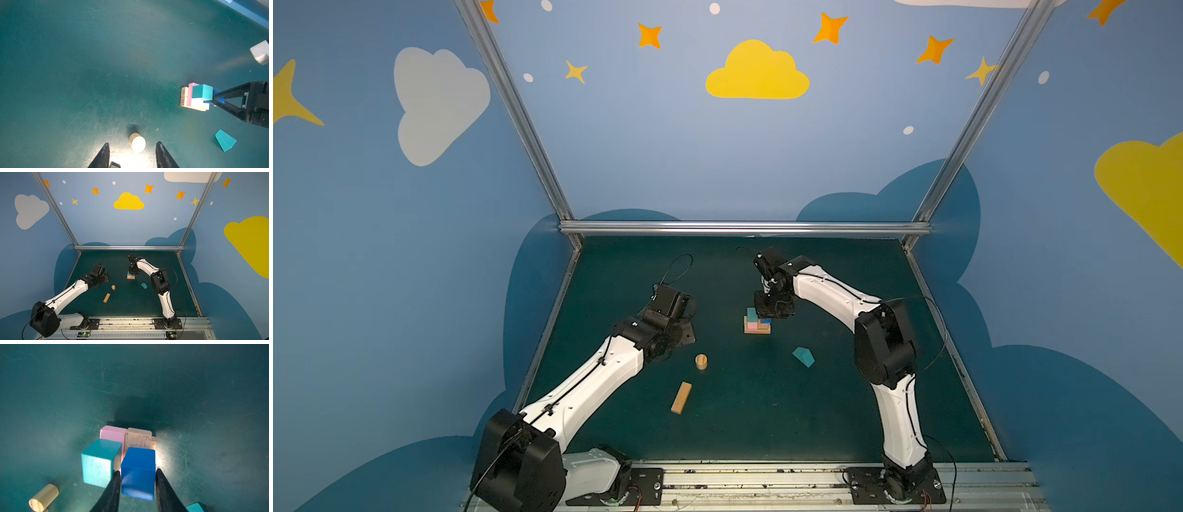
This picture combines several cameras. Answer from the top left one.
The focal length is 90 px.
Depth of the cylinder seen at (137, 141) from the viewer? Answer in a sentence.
Measured from the camera, the cylinder seen at (137, 141) is 19.5 centimetres away.
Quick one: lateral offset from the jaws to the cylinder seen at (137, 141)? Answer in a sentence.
Measured sideways from the fingers, the position of the cylinder seen at (137, 141) is 1.1 centimetres right.
